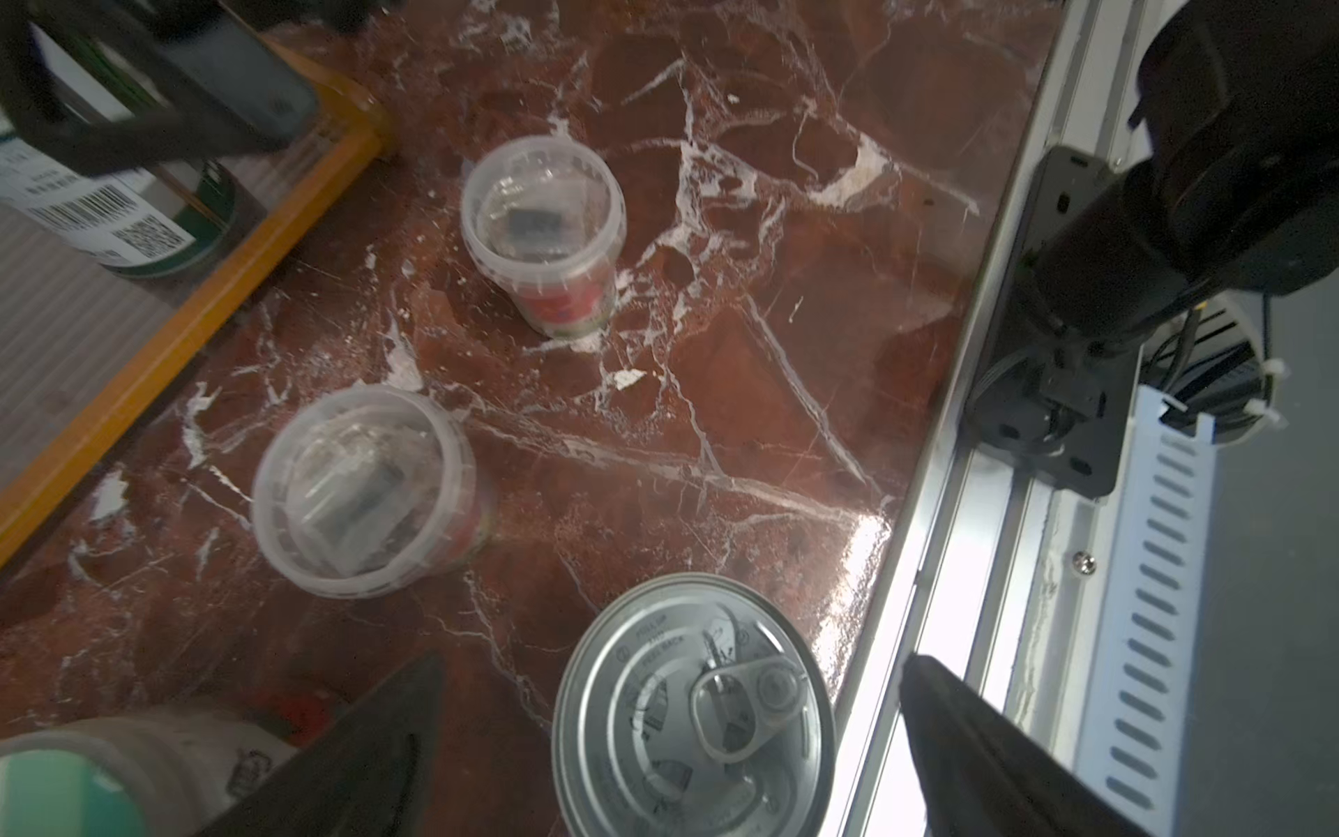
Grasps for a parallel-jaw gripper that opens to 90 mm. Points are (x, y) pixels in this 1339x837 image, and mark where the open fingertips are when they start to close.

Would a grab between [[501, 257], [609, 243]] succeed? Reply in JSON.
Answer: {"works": false, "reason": "too_narrow"}

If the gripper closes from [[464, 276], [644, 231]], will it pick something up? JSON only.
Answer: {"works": true}

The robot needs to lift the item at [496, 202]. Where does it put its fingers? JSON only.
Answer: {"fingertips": [[464, 285], [645, 234]]}

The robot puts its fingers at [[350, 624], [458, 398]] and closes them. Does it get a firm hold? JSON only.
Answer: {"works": true}

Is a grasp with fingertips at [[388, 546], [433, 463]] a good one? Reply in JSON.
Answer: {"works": false, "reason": "too_narrow"}

